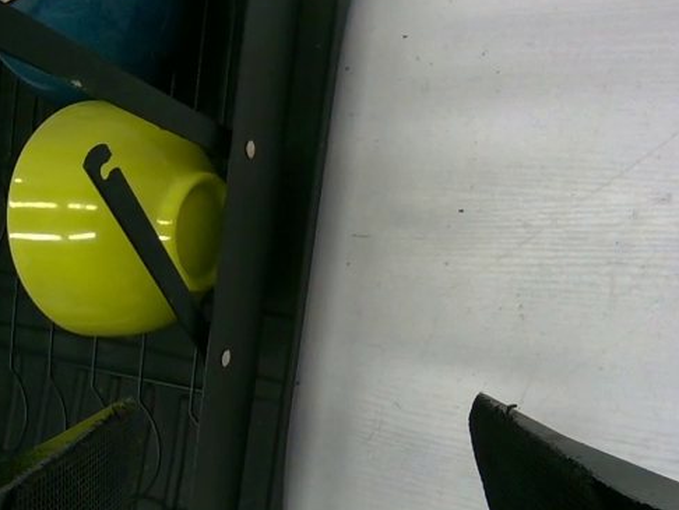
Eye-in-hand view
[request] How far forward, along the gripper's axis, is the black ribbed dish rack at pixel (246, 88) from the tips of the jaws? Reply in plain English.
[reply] Along the gripper's pointing direction, the black ribbed dish rack at pixel (246, 88) lies ahead of the fingertips by 0.139 m.
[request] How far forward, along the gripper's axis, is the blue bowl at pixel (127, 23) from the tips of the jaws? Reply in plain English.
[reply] Along the gripper's pointing direction, the blue bowl at pixel (127, 23) lies ahead of the fingertips by 0.198 m.
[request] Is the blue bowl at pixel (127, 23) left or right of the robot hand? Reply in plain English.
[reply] To center on the blue bowl at pixel (127, 23), the arm must translate left.
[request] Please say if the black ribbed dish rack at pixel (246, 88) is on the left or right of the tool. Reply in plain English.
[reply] Relative to the gripper, the black ribbed dish rack at pixel (246, 88) is on the left.
